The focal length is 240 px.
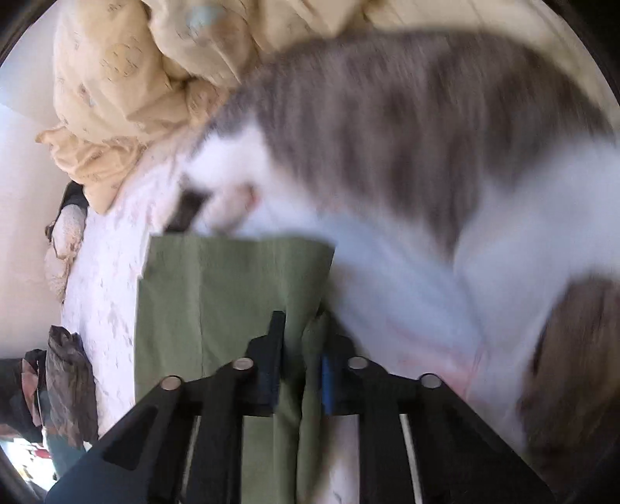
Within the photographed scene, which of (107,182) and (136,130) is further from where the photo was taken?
(107,182)

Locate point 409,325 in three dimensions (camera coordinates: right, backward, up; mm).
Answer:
(54, -108, -34)

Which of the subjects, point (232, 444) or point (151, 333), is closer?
point (232, 444)

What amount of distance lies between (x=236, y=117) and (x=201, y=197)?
0.086 m

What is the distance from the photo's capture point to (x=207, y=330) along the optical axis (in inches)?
6.33

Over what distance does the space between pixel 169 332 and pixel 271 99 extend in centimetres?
19.9

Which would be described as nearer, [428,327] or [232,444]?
[232,444]

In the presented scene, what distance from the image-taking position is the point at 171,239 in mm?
199

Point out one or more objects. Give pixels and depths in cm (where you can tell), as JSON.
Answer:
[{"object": "green pants", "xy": [217, 295], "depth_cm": 16.2}, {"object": "blurred grey-and-white cat", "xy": [407, 128]}]

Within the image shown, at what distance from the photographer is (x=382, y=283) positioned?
0.383ft

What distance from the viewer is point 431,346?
10.1cm

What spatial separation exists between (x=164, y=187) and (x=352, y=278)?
0.949ft

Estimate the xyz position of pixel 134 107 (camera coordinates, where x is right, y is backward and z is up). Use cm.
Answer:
(-20.7, -19.7, 18.6)

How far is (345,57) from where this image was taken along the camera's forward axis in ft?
0.339

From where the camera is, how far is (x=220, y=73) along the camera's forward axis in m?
0.167

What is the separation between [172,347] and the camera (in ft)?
0.574

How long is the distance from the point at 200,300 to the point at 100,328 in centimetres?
39.6

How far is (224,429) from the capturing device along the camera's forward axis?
4.8 cm
